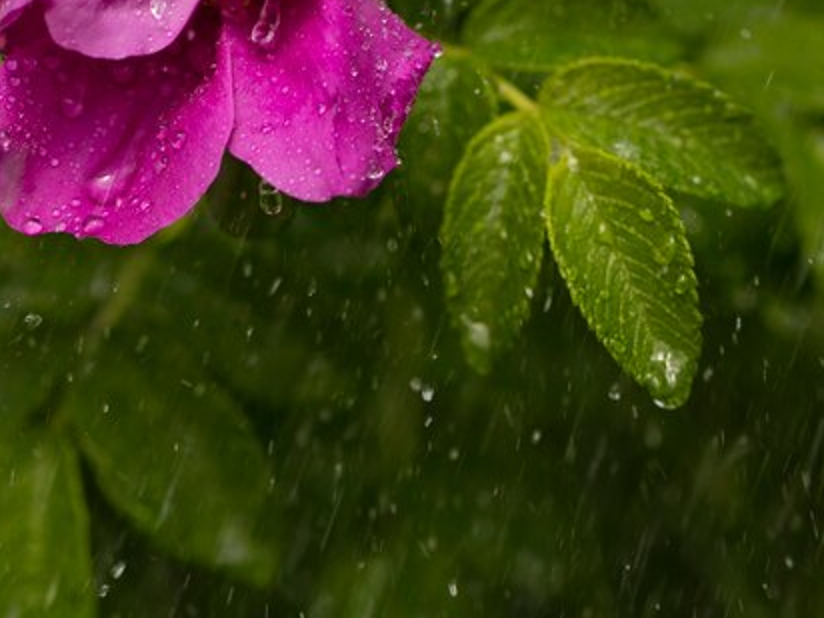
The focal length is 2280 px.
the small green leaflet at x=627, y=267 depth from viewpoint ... 0.33 m.
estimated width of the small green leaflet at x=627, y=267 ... 0.02 m.
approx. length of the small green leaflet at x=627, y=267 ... 0.04 m.
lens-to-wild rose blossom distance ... 0.29 m.
